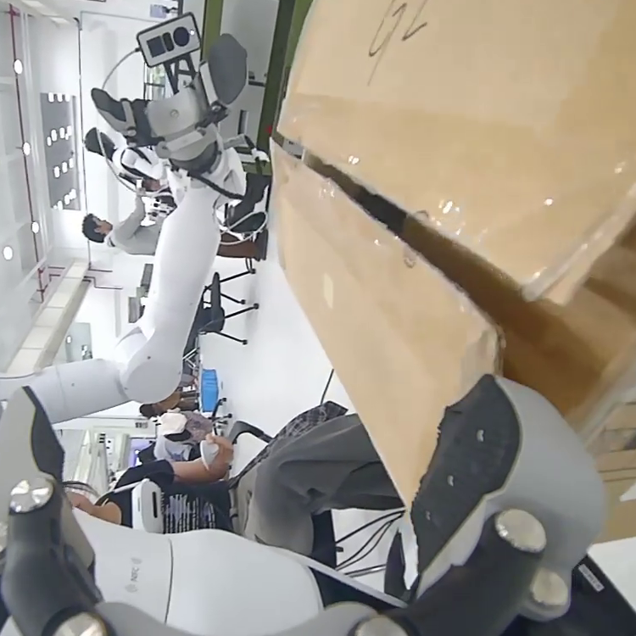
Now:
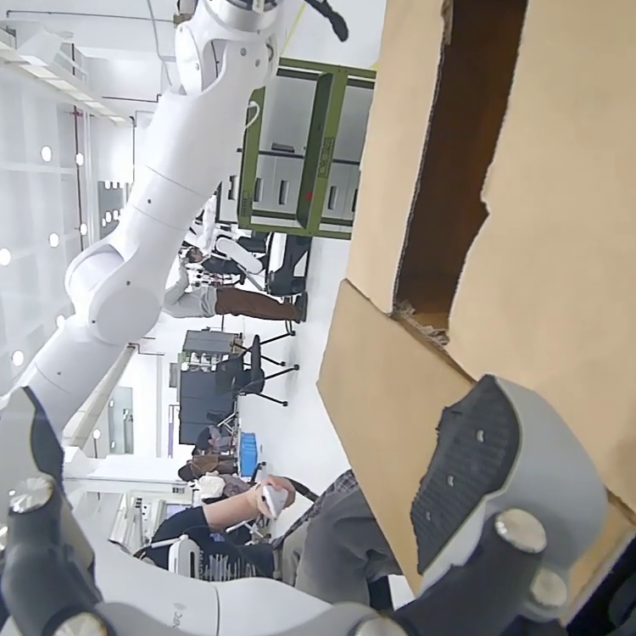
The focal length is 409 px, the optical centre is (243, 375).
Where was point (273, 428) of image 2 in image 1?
[233, 365]
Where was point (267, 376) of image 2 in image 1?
[227, 314]
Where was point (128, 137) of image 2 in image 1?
[73, 42]
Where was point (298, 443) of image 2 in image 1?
[257, 381]
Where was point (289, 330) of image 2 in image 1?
[249, 268]
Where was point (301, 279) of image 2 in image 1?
[261, 215]
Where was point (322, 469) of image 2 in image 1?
[280, 406]
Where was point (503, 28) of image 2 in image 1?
hidden
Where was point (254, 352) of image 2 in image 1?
[214, 290]
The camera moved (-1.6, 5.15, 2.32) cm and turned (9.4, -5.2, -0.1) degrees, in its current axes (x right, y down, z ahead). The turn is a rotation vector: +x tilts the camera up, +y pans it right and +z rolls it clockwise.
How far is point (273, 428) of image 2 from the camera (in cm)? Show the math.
Match in image 1: (233, 365)
Lens distortion: small
Without the rotation = (233, 365) rotated by (-9.4, 5.2, 0.1) degrees = (270, 433)
Shift in y = 433 − 428 = 5 px, too small to triangulate
Depth ≈ 427.3 cm
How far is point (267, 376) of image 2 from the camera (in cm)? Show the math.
Match in image 1: (227, 314)
Lens distortion: small
Without the rotation = (227, 314) rotated by (-9.4, 5.2, 0.1) degrees = (264, 382)
Shift in y = 382 − 376 = 6 px, too small to triangulate
Depth ≈ 407.3 cm
